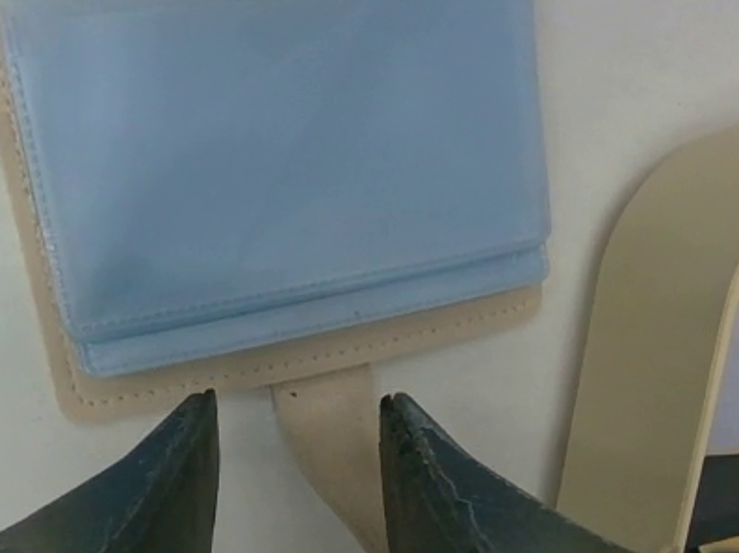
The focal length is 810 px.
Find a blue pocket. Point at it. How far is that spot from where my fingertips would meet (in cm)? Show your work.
Where the fingertips would meet: at (297, 409), depth ≈ 15.0 cm
Blue pocket: at (279, 91), depth ≈ 13.5 cm
Ahead = object depth - fingertip depth = 13.5 - 15.0 = -1.5 cm
Right of the fingertips ≈ -0.3 cm
Down from the fingertips ≈ -5.5 cm
Total distance = √(ahead² + right² + down²) = √((-1.5)² + (-0.3)² + (-5.5)²) = 5.7 cm
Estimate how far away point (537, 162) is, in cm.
15.3
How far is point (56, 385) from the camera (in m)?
0.151
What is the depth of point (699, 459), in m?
0.146
